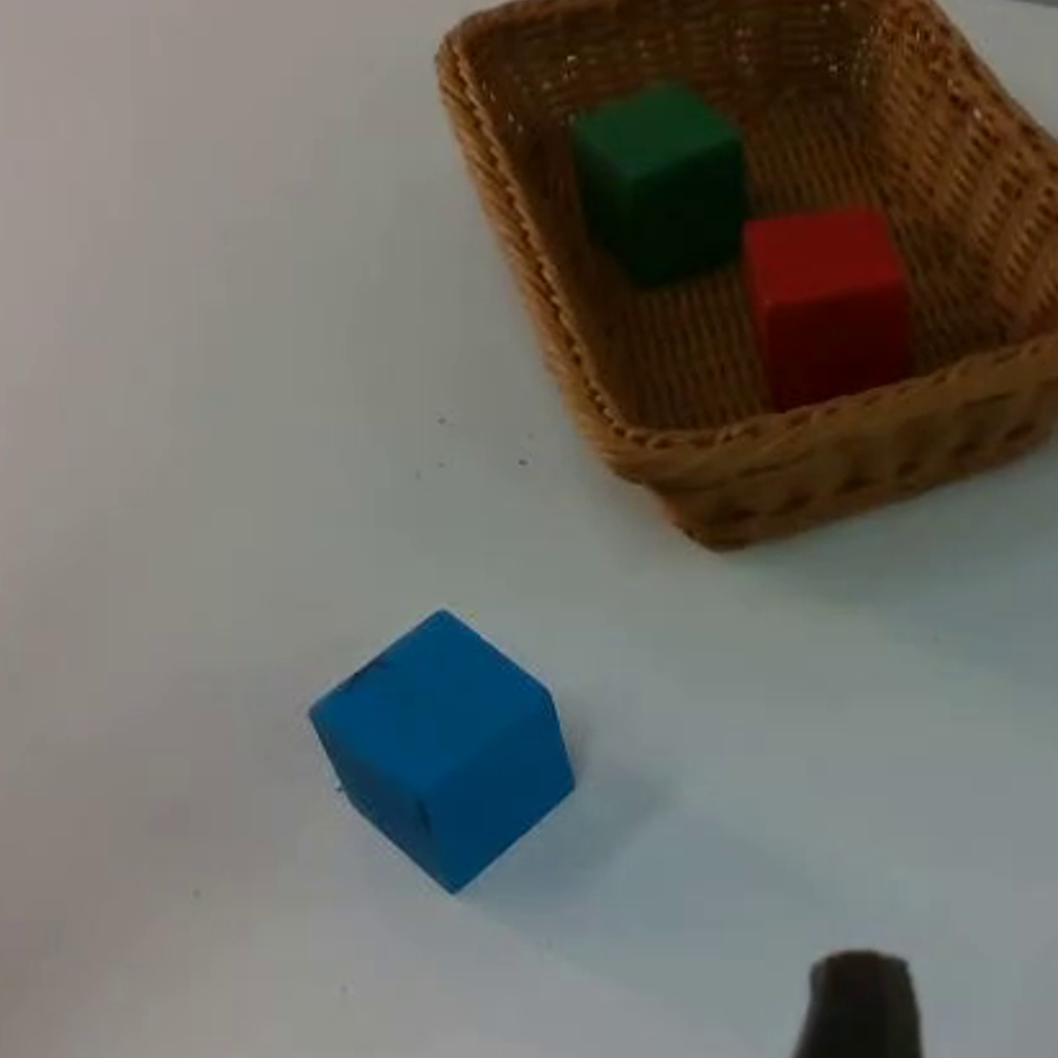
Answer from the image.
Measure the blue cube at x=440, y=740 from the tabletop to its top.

about 0.05 metres

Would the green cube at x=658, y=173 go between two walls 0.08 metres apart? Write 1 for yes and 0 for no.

1

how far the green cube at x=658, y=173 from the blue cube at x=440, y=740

about 0.25 metres

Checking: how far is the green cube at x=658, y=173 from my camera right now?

about 0.57 metres

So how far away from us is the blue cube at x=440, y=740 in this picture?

about 0.42 metres

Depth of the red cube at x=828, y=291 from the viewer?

about 0.51 metres

